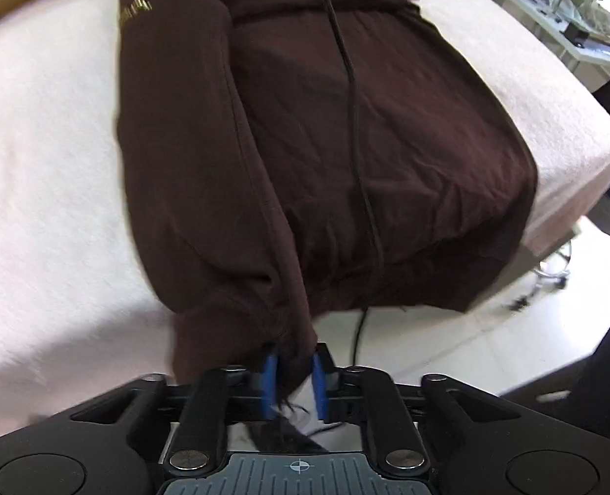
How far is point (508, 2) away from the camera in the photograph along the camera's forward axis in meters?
0.460

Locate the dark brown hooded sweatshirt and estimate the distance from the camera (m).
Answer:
[331,138], 0.226 m

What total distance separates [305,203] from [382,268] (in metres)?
0.068

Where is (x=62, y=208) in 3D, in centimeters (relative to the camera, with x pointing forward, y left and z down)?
(19.0, 14.7, -2.6)

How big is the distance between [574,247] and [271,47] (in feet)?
4.026

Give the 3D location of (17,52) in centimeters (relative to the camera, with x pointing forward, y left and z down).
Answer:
(25.9, 29.9, -21.3)

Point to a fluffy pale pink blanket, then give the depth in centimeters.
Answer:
(12, 178), 19.5 centimeters

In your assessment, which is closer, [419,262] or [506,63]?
[419,262]

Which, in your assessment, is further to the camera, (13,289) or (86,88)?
(86,88)

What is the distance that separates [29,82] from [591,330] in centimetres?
142.5

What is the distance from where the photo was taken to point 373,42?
292mm

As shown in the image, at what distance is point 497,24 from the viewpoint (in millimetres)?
374

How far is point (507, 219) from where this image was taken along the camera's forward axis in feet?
0.828

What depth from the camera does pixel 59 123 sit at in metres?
0.219

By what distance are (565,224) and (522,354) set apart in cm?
62.3

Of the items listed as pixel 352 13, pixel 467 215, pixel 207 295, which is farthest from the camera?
pixel 352 13

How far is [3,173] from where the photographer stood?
0.196 metres

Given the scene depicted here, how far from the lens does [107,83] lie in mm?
239

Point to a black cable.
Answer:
(354, 107)

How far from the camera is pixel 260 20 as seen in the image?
29.0 cm
